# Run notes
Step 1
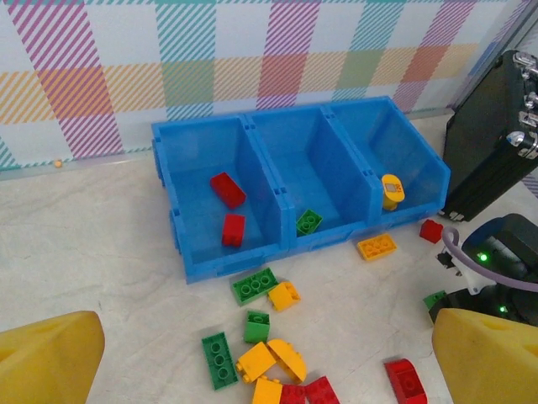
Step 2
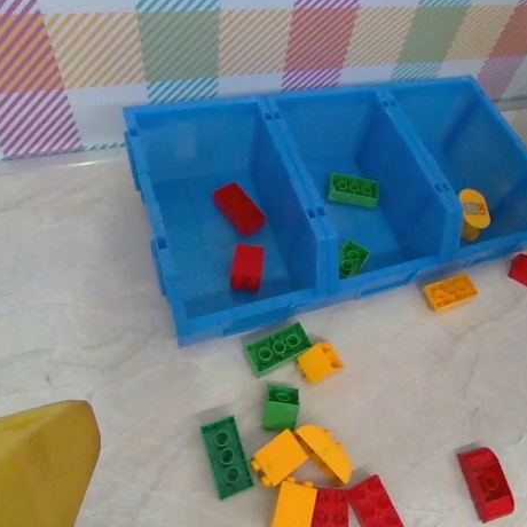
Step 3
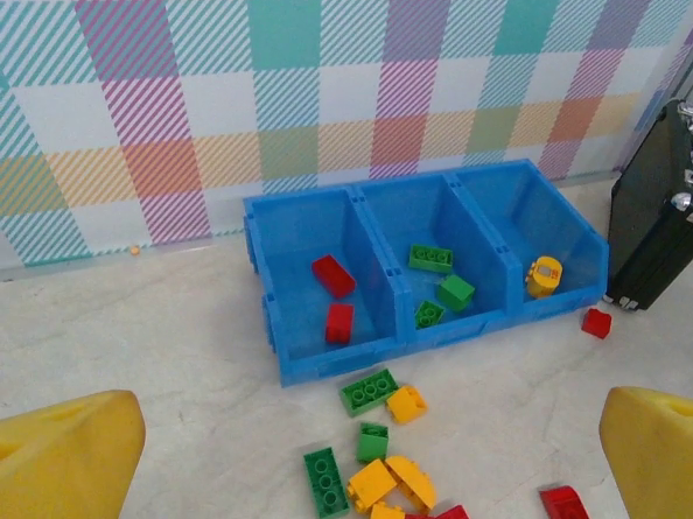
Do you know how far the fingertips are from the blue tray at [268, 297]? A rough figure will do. 17 inches.
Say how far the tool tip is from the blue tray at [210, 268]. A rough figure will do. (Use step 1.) 15 inches.
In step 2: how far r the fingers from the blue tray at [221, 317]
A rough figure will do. 14 inches.
